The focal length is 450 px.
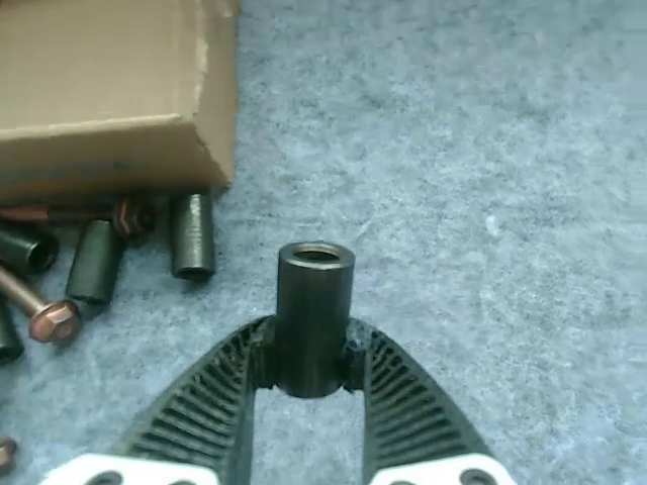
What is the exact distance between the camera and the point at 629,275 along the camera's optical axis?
186 mm

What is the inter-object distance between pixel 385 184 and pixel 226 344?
0.124m

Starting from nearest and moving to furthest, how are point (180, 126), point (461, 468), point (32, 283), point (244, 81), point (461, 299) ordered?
point (461, 468) < point (180, 126) < point (461, 299) < point (32, 283) < point (244, 81)

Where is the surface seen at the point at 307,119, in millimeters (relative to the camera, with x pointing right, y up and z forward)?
(-14, 61, 225)

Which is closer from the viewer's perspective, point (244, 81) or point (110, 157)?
point (110, 157)

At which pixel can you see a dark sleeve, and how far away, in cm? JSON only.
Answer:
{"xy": [314, 314], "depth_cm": 10.4}

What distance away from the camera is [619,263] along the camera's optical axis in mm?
188

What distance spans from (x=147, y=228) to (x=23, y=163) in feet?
0.176

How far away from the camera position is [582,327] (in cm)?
18.1

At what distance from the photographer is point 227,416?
0.088 metres

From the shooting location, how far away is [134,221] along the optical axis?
0.664ft

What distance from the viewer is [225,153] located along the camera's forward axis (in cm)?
20.7

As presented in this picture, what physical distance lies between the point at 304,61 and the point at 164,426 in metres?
0.200

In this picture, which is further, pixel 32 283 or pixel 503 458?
pixel 32 283

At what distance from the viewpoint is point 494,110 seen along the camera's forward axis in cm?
21.6

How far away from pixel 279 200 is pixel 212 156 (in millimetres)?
37

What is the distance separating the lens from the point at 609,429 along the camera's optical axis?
6.65 inches

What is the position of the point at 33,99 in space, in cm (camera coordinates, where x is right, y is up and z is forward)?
(-16.1, 7.6, 24.3)
